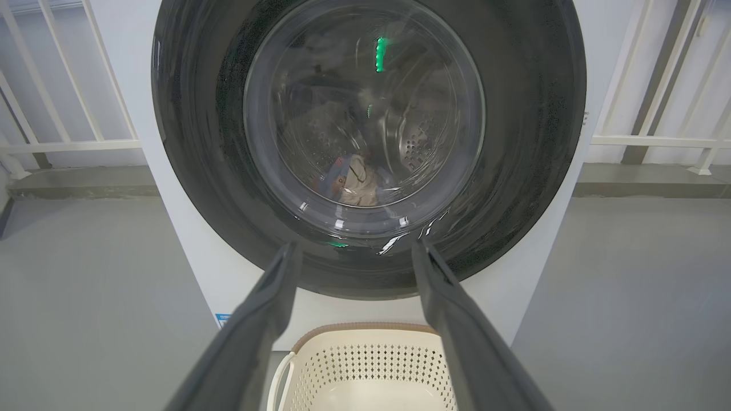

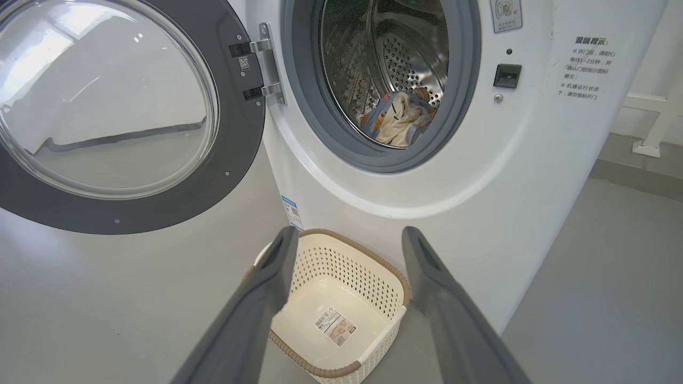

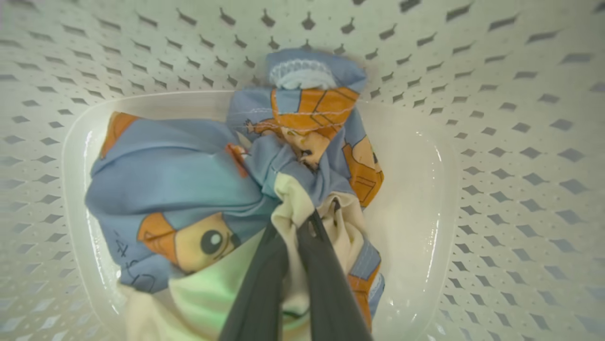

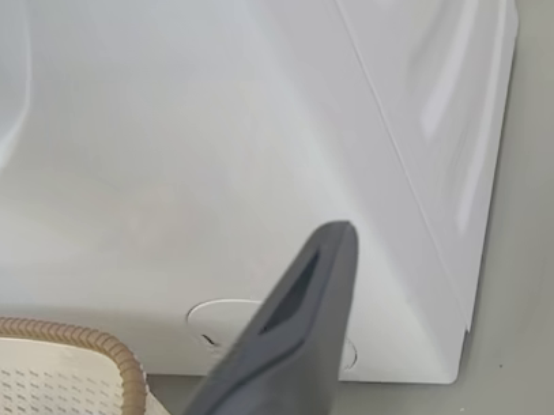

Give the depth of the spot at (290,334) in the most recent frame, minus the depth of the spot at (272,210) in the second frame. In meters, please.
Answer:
-0.801 meters.
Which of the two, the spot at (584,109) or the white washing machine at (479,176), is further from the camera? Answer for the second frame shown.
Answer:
The white washing machine at (479,176).
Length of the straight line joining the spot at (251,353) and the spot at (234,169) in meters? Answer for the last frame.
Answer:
Approximately 0.215 meters.
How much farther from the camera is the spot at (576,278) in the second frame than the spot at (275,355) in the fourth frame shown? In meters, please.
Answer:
0.463 meters.
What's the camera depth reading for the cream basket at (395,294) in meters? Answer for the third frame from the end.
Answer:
Approximately 0.467 meters.
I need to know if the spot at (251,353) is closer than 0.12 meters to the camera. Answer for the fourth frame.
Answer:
Yes.
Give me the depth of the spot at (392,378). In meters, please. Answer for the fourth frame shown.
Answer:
Approximately 0.426 meters.
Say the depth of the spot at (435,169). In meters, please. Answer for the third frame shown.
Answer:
Approximately 0.135 meters.
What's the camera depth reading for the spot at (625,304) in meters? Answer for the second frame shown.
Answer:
Approximately 0.480 meters.
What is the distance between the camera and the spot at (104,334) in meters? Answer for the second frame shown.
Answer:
Approximately 0.559 meters.
